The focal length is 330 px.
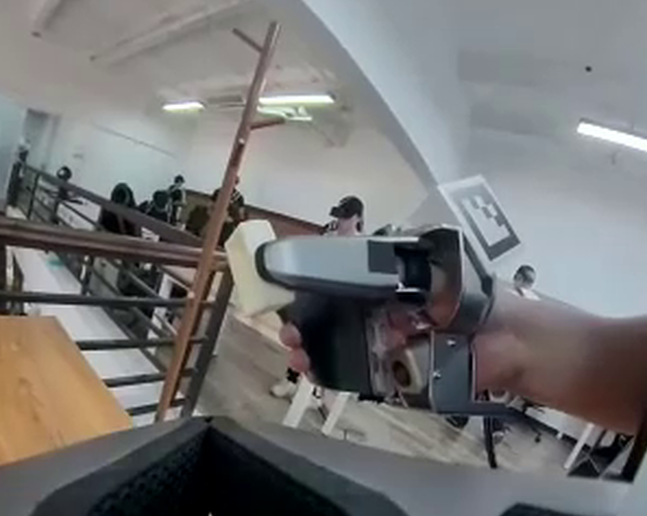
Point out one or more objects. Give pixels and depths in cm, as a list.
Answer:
- block (249, 273): 20.1 cm

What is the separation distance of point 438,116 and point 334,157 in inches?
82.76

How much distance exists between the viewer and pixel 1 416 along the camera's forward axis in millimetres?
303

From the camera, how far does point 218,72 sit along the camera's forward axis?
14.025 ft

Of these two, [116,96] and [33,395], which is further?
[116,96]

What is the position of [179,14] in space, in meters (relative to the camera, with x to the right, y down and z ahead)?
(-1.482, -2.932, 3.105)

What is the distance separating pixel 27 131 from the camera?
3.543 meters

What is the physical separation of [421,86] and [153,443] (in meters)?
2.723

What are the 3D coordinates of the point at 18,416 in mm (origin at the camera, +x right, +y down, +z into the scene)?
(-439, 254, 326)

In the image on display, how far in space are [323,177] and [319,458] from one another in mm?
4840

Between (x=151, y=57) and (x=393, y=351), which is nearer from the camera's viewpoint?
(x=393, y=351)

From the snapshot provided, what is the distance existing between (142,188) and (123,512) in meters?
5.826

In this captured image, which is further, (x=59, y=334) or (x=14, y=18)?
(x=14, y=18)

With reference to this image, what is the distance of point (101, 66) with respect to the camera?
13.248ft

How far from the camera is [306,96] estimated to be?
3949 mm

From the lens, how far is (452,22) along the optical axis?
8.316 ft

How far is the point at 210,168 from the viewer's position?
5136 mm

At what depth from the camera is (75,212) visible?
232.7 cm
